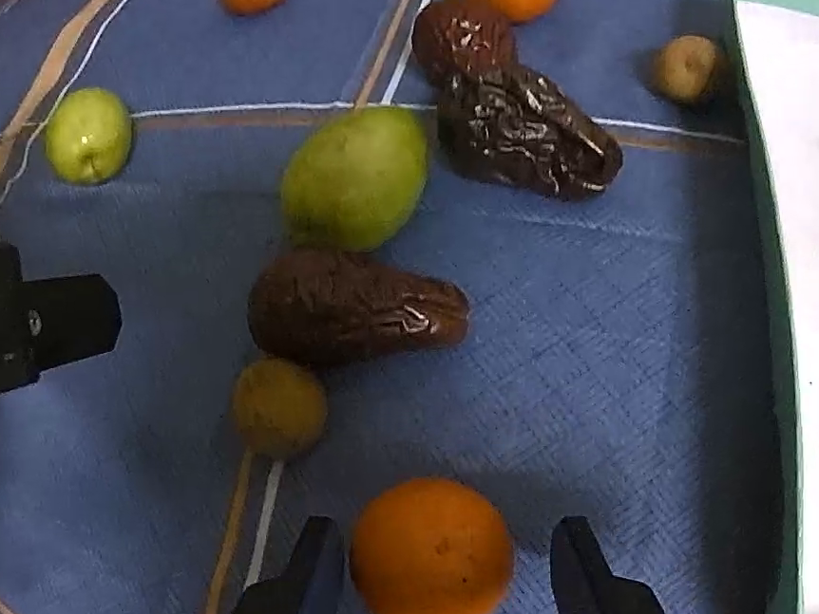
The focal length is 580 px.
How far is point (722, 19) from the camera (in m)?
0.18
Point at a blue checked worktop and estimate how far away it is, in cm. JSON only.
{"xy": [540, 394], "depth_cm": 14.9}
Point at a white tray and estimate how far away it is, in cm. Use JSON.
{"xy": [769, 184], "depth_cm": 12.7}
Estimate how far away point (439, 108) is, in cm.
15.4
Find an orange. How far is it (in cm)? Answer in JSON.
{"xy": [431, 555], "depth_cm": 11.4}
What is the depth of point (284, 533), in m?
0.15
